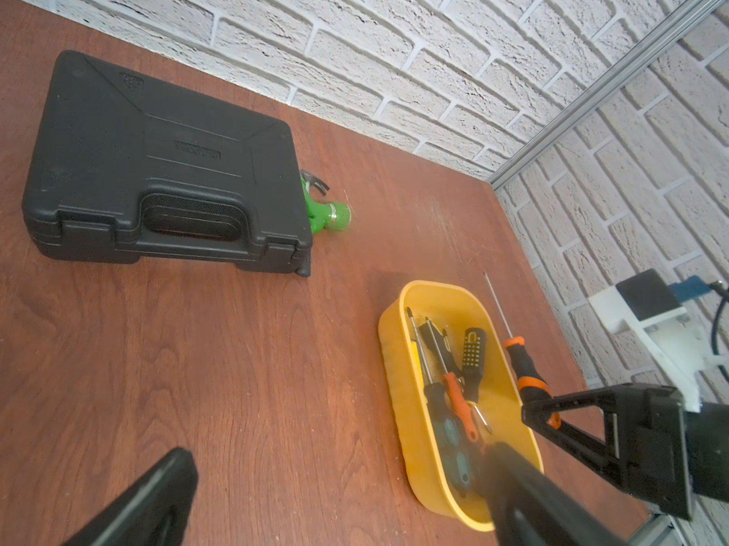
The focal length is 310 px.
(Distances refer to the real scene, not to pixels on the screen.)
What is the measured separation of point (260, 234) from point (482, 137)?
0.649 metres

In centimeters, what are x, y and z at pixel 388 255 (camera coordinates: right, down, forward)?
(3.6, -2.4, 48.9)

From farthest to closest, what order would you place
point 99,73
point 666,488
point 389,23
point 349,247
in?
point 389,23
point 349,247
point 99,73
point 666,488

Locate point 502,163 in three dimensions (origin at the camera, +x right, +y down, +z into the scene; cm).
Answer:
(35.7, -26.9, 84.1)

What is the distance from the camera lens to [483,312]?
1.454 ft

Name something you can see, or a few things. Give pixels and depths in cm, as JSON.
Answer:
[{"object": "desktop", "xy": [148, 377], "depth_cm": 24.5}]

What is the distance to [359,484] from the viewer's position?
11.88 inches

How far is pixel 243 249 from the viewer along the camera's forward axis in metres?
0.302

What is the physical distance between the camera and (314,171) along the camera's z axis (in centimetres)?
49.0

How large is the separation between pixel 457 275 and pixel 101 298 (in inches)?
20.07

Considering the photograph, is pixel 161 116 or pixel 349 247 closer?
pixel 161 116

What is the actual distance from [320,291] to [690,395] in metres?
0.320

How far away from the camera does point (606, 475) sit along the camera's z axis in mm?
228

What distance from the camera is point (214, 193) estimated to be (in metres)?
0.288

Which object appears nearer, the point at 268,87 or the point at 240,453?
the point at 240,453

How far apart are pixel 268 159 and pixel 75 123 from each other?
16.8cm

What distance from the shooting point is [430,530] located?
321mm

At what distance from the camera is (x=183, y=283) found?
0.967ft
